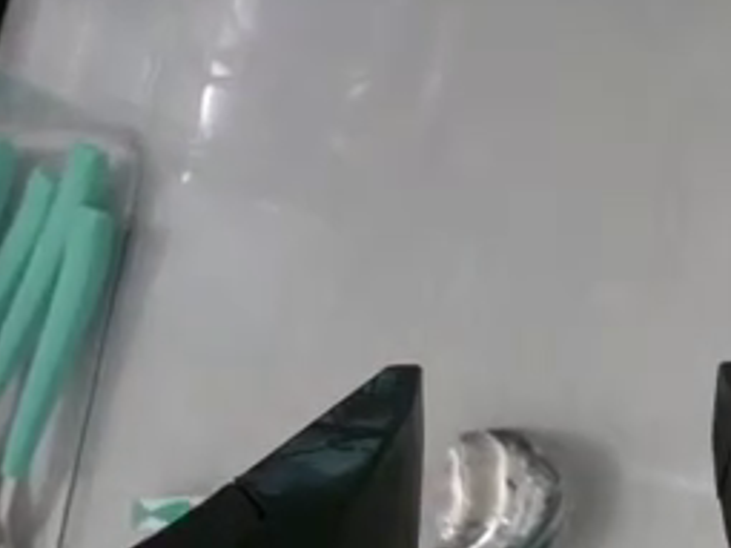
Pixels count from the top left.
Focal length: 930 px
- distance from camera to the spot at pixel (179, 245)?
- 37 cm
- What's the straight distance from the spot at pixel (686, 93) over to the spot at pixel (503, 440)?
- 11 cm
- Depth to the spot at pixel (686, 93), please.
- 24 cm
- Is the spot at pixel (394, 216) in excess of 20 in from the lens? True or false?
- false
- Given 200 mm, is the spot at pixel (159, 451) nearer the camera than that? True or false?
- false
